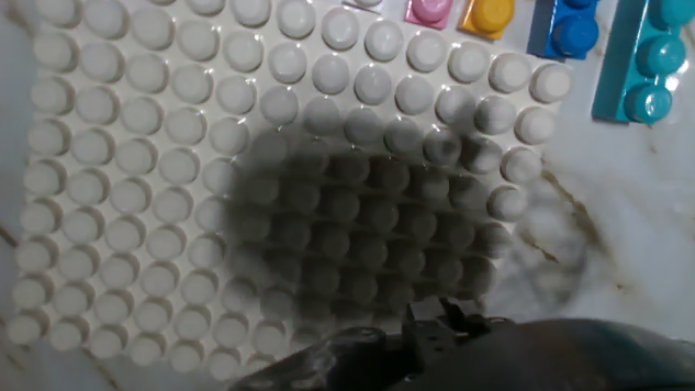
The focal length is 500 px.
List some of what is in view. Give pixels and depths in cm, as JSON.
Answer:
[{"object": "teal brick", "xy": [647, 58], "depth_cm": 34.3}]

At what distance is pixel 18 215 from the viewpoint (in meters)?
0.42

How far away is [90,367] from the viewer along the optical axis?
0.46 m

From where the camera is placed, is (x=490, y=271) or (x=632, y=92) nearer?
(x=632, y=92)

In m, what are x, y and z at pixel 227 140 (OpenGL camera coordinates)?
(-0.088, 0.041, -0.369)

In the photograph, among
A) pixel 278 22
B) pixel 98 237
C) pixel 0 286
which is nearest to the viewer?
pixel 278 22

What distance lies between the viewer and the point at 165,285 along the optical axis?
398mm

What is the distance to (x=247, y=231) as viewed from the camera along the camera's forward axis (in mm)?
391

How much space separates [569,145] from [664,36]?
10.4cm

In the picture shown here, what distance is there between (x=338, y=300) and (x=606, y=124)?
0.862ft

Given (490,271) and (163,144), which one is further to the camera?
(490,271)

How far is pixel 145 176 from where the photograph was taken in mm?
384

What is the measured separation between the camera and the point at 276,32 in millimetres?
356

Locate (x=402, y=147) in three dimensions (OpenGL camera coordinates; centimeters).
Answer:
(4.2, 3.6, -37.7)

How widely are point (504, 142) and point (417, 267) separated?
4.70 inches

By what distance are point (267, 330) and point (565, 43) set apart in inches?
12.23

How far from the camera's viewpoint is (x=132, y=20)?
1.130 feet

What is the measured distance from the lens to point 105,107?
36.1 centimetres
